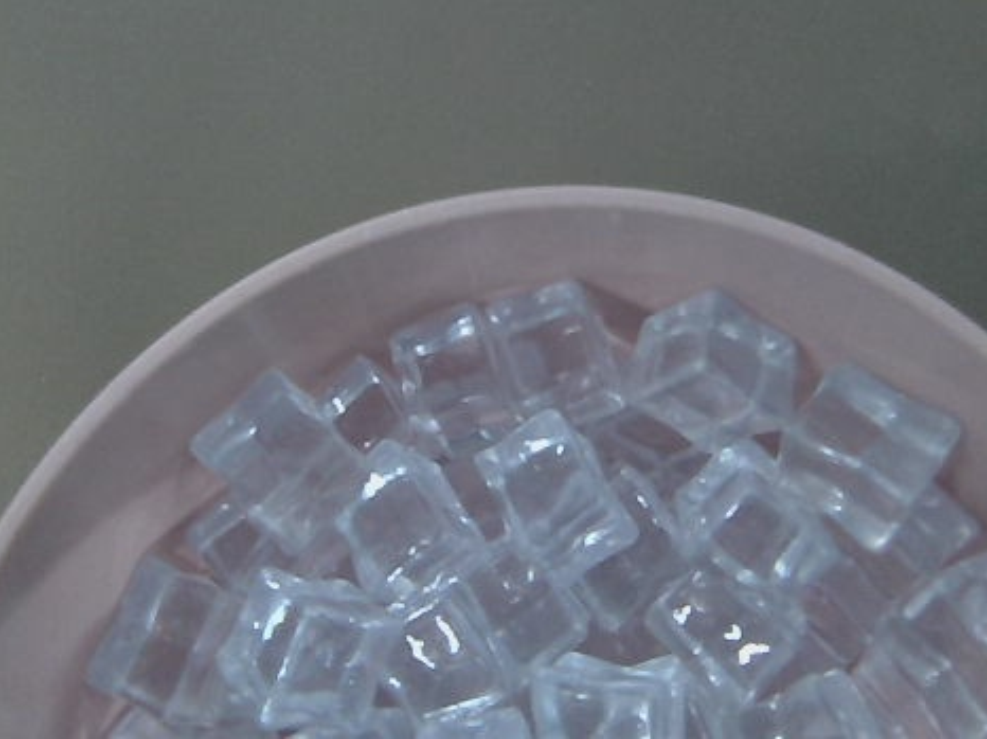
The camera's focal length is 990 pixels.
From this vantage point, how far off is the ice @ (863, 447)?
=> It's roughly 0.181 m from the lens.
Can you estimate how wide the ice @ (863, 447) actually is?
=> Best guess: 0.025 m.
